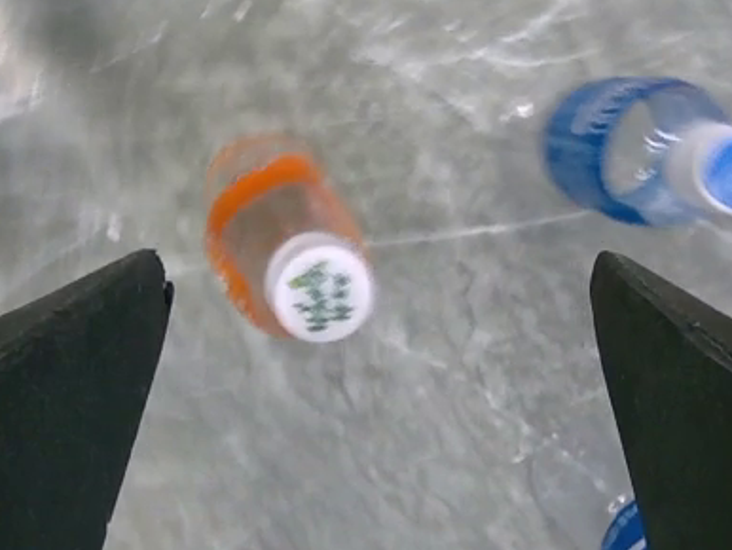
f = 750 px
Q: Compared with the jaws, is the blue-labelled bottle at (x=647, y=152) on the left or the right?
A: right
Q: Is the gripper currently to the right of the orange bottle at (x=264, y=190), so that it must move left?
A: yes
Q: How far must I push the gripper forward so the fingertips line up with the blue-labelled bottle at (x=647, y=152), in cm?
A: 11.2 cm
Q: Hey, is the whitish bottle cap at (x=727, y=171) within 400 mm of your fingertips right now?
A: yes
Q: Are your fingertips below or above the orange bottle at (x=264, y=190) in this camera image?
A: below
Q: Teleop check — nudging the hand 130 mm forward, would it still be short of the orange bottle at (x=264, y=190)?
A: no
